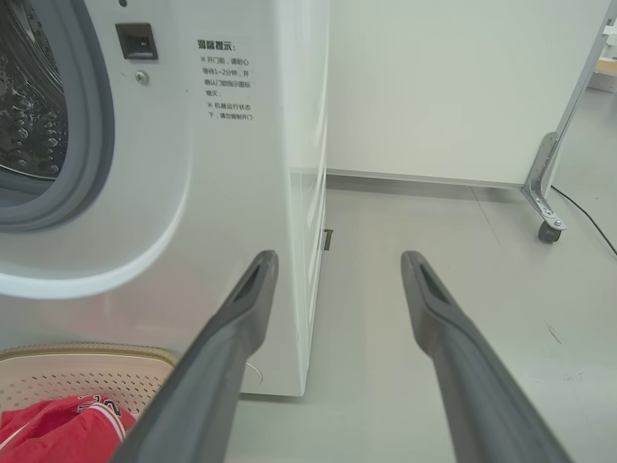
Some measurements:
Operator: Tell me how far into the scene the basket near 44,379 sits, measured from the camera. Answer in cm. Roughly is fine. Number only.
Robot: 39
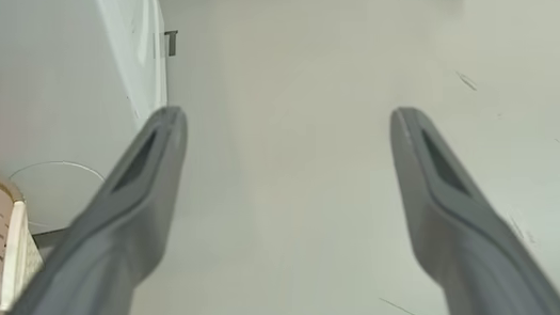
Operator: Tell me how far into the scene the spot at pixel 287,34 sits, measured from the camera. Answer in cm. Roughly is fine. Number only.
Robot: 88
